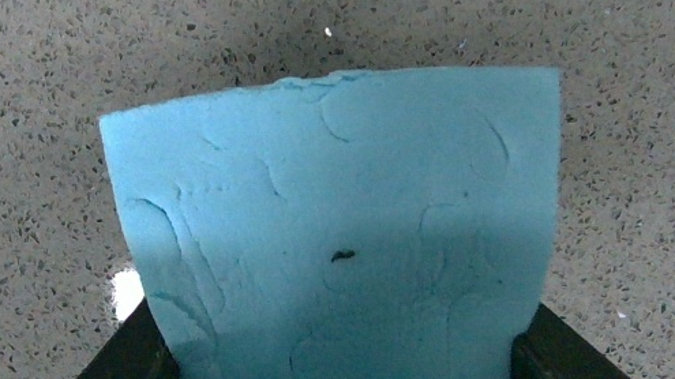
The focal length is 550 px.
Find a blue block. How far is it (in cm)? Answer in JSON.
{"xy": [338, 235], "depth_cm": 6.9}
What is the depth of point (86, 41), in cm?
19.5
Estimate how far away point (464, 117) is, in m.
0.068
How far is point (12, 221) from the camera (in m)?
0.194
